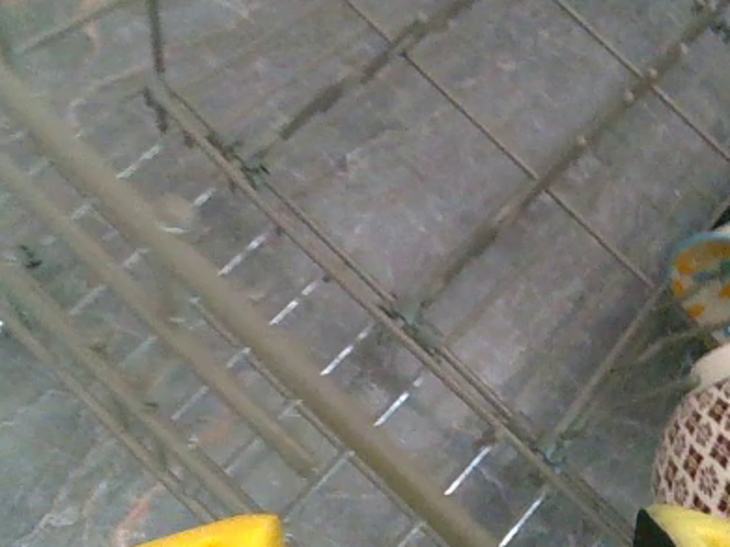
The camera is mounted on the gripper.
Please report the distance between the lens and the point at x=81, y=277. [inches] ~13.6 inches.
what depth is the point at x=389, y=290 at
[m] ~0.373 metres.
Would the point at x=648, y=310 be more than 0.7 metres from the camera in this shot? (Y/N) N.
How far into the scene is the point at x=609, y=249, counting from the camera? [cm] ~40.6 centimetres.
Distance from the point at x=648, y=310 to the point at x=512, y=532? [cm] ~14.6 centimetres.
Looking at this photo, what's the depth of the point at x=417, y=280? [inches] ~14.9 inches.
